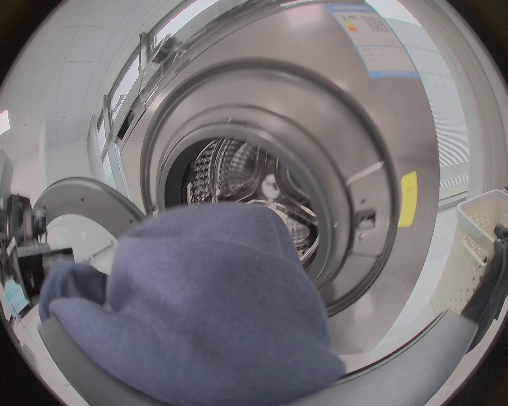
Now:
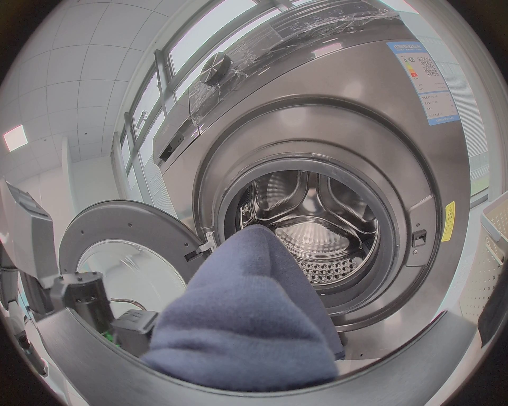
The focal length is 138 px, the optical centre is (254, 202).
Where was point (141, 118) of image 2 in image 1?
[119, 101]
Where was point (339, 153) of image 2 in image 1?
[264, 116]
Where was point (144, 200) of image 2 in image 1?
[116, 186]
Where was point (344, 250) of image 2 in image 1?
[305, 239]
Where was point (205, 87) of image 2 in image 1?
[153, 65]
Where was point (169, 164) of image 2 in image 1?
[124, 141]
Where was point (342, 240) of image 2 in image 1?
[304, 229]
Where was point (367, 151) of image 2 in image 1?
[295, 112]
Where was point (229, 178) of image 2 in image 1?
[167, 151]
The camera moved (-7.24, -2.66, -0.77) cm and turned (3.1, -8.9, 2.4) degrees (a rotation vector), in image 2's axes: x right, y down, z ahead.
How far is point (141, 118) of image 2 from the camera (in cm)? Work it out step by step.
In image 1: (119, 101)
Lens distortion: too large to triangulate
Estimated depth ≈ 146.9 cm
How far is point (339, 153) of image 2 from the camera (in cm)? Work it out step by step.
In image 1: (264, 116)
Lens distortion: too large to triangulate
Estimated depth ≈ 14.0 cm
